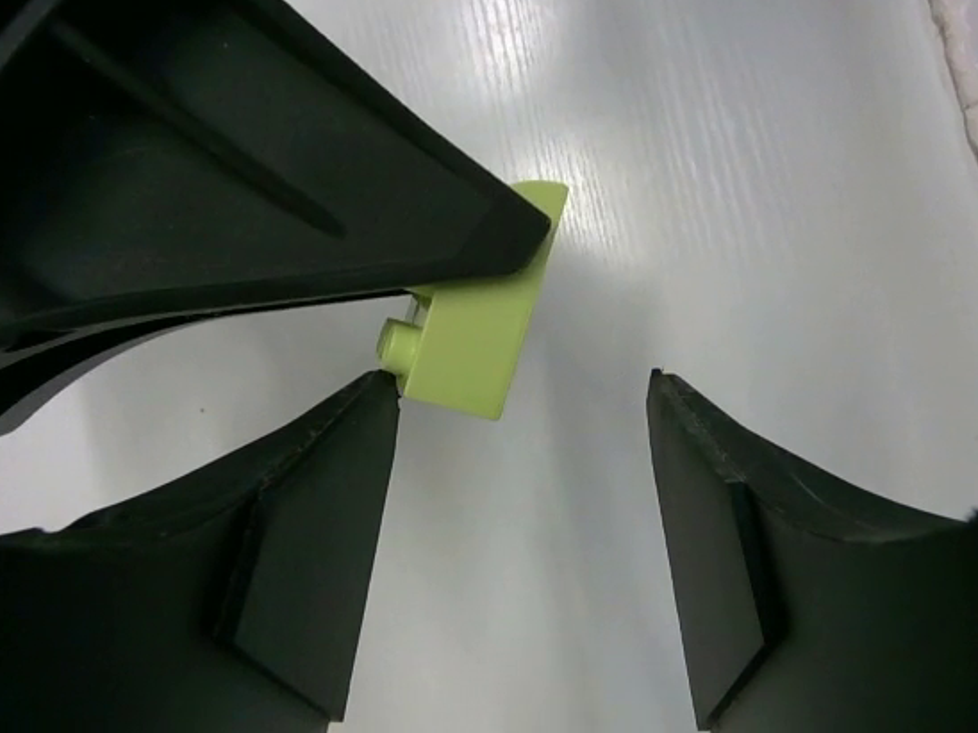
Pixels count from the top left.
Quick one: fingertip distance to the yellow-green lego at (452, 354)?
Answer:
The gap is 24 mm.
